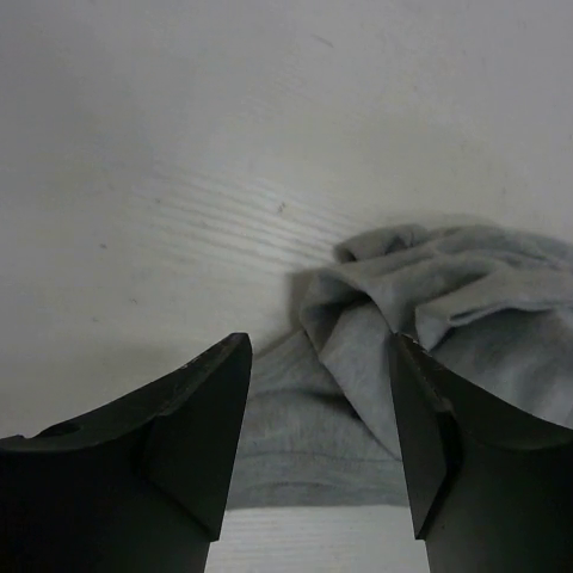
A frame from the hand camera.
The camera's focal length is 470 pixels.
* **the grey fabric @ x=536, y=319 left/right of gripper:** right
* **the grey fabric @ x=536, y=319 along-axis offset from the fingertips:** 3 centimetres
